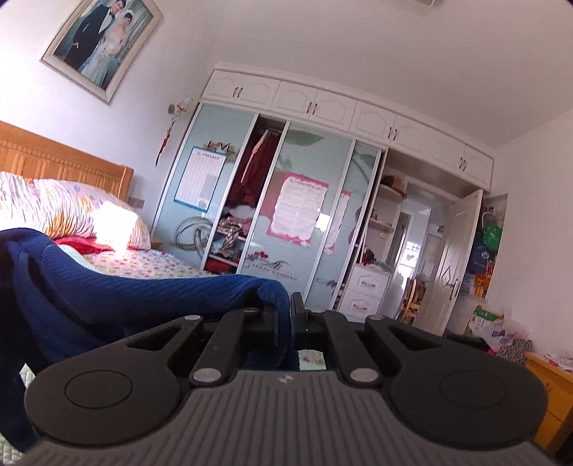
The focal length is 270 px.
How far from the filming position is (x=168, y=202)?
2548 millimetres

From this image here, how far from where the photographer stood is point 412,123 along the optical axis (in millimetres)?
2302

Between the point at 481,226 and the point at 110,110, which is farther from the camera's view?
the point at 481,226

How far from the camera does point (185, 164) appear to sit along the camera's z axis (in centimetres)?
254.3

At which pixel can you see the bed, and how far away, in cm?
[150, 263], 140.2 cm

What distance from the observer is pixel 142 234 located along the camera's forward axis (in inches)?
62.76

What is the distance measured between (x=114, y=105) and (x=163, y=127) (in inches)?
26.90

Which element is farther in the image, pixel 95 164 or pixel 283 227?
pixel 283 227

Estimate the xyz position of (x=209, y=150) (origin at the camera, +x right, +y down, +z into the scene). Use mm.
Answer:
(-795, -846, 2528)

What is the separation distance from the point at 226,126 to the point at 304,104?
2.665ft

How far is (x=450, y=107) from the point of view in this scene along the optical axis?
6.403 feet

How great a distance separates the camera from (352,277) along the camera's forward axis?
2356 mm

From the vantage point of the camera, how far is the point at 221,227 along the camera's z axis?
2546 mm

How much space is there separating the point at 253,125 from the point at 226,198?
77.3 cm

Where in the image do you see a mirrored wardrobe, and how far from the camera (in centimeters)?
(286,214), 244.0 centimeters

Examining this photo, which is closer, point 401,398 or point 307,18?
point 401,398

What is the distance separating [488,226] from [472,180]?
20.07 inches

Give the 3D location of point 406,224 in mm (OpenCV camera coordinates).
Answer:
(1995, -163, 4198)

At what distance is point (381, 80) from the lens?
204.3 cm
